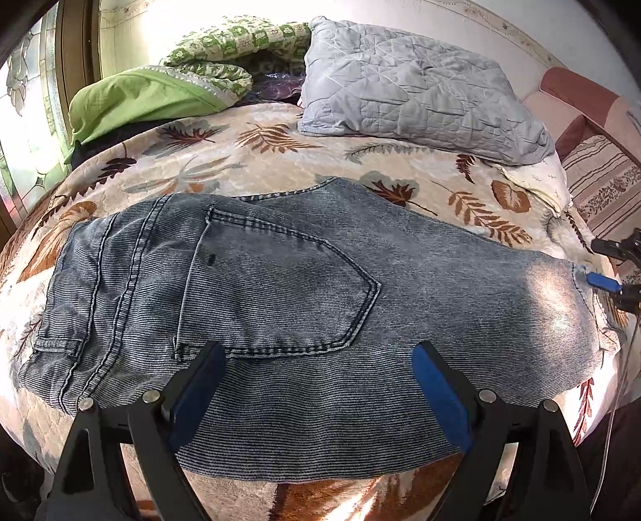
Q: Tell me how far into the scene the grey quilted pillow at pixel x=417, y=90 sits, measured from the camera. Use centimetres. Format: JSON
A: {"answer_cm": 40.6}
